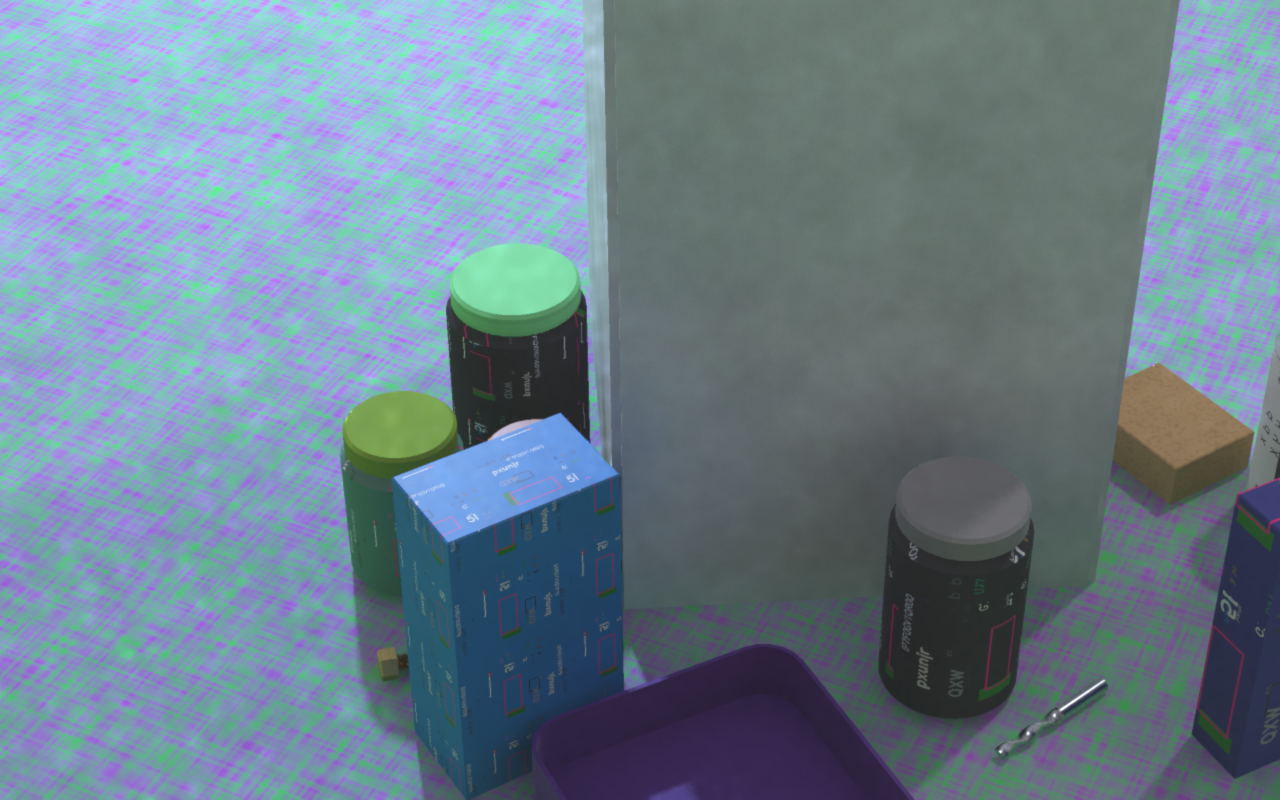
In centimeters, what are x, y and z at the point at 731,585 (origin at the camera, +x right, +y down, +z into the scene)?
(5.1, 10.3, 135.7)

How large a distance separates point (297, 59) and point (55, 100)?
18.1 centimetres

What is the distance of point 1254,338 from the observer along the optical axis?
5.106 ft

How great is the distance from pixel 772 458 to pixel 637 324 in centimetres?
11.7

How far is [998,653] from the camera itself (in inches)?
49.83

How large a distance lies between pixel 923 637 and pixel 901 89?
0.942ft

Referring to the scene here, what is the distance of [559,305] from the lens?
1.36 m

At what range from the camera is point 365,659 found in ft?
4.38

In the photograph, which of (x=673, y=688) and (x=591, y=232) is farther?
(x=591, y=232)

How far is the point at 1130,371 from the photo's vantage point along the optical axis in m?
1.53

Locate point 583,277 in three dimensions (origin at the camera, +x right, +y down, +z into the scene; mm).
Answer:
(-37, -81, 1614)

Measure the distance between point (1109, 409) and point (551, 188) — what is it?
531 mm

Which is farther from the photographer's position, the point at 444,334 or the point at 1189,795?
the point at 444,334

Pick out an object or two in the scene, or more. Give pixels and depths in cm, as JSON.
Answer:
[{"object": "jar", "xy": [955, 587], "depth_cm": 122.9}]

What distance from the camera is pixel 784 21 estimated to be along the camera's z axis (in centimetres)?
113.8

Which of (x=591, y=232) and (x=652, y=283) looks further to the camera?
(x=591, y=232)

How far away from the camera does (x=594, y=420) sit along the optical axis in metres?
1.50

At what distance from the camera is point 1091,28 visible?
3.777ft
